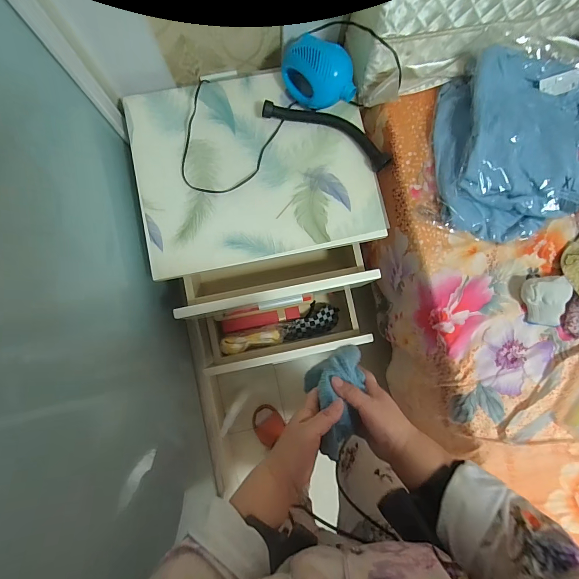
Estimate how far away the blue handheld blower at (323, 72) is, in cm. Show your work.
Opposite edges: (310, 33), (310, 109)
Physical size ≈ 15.6 cm
Size in pixels = 109 - 33 = 76 px
Focal length ≈ 340 px
Distance from the camera = focal length * physical size / size in pixels = 340 * 15.6 / 76 = 69.8 cm
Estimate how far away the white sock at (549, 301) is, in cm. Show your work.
Opposite edges: (519, 293), (573, 293)
Physical size ≈ 10.5 cm
Size in pixels = 573 - 519 = 54 px
Distance from the camera = focal length * physical size / size in pixels = 340 * 10.5 / 54 = 66.1 cm
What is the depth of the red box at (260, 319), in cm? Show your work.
Opposite edges: (221, 328), (299, 311)
Physical size ≈ 23.2 cm
Size in pixels = sqrt((299 - 221)^2 + (328 - 311)^2) = 80 px
Distance from the camera = focal length * physical size / size in pixels = 340 * 23.2 / 80 = 98.6 cm
